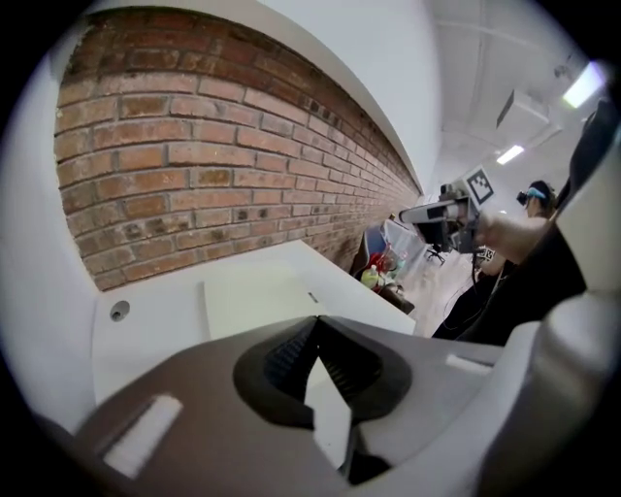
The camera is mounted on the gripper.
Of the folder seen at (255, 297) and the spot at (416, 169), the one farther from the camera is the spot at (416, 169).
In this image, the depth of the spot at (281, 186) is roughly 50.1 cm.
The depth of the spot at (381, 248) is 113.4 cm.
